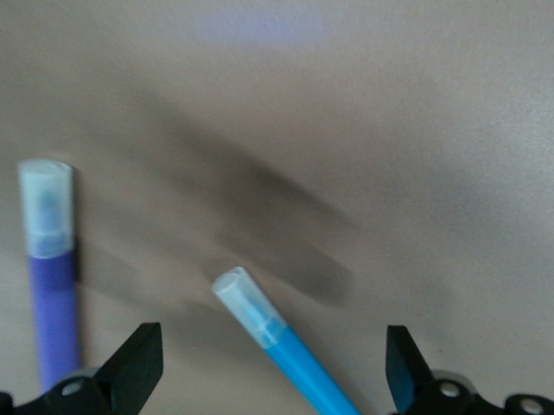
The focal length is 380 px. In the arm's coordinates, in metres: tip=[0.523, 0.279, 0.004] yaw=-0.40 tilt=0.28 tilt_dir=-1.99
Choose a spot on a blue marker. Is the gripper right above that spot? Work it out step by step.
Blue marker: pixel (235, 287)
Going straight down, the gripper lands at: (279, 326)
Gap right in the picture ~ -0.018 m
Gap up in the picture ~ 0.020 m
Picture right, in the arm's axes = (cos(yaw), sin(yaw)) = (cos(-0.40), sin(-0.40)) = (0.921, -0.389)
Picture up, in the arm's axes = (-sin(yaw), cos(yaw)) = (0.389, 0.921)
Move = gap right * picture right + gap up * picture up = -0.018 * (0.921, -0.389) + 0.020 * (0.389, 0.921) = (-0.009, 0.025) m
Target = tip + move = (0.523, 0.279) + (-0.009, 0.025) = (0.514, 0.304) m
Length of the move = sqrt((-0.009)**2 + 0.025**2) = 0.027 m
Lined up (within 0.02 m)? 0.027 >= 0.02, so no
